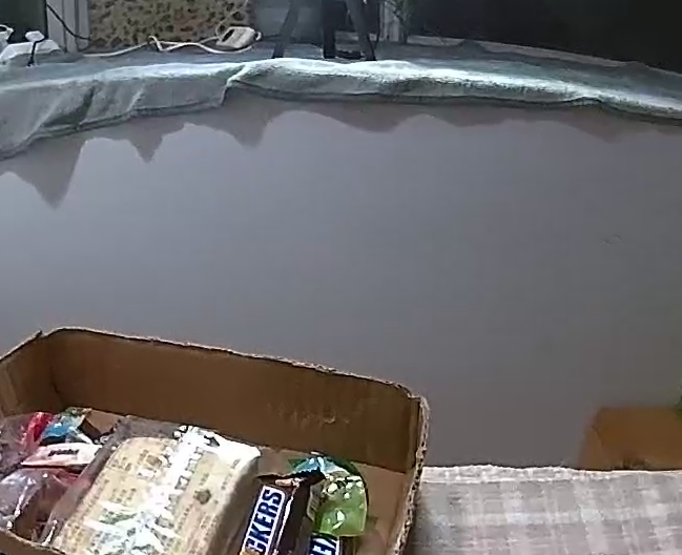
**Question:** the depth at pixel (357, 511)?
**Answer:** 30.1 cm

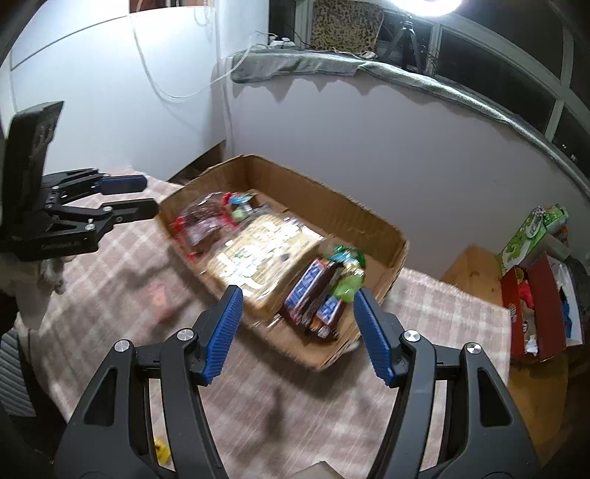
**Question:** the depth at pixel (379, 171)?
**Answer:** 61.9 cm

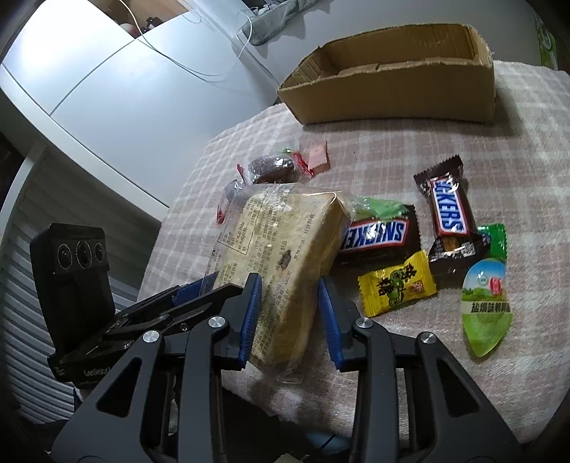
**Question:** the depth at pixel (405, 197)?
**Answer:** 15.1 cm

